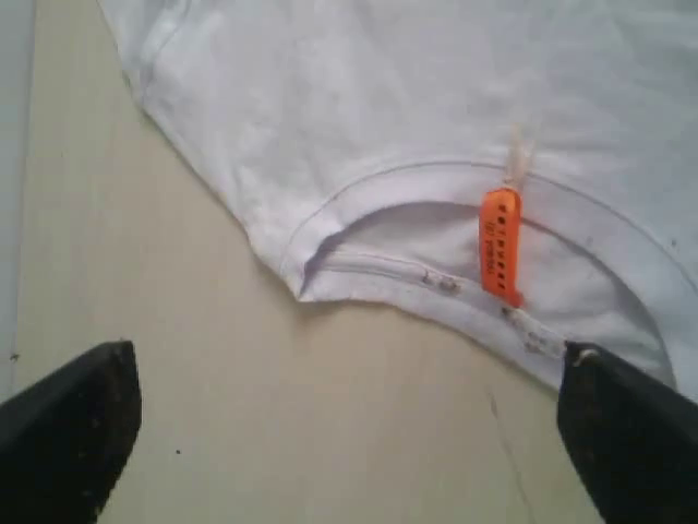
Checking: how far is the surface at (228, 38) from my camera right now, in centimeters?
29.4
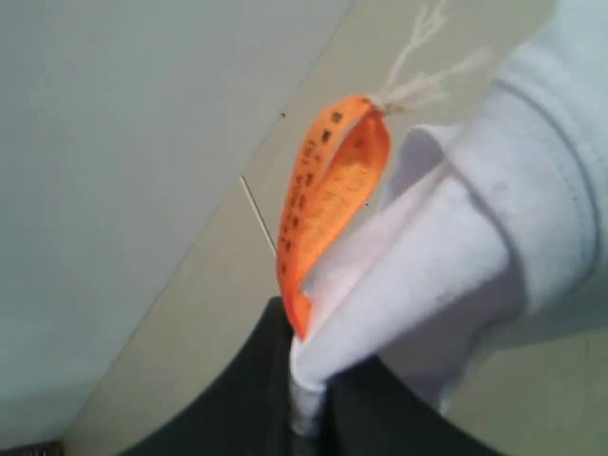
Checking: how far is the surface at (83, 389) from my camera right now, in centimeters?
103.4
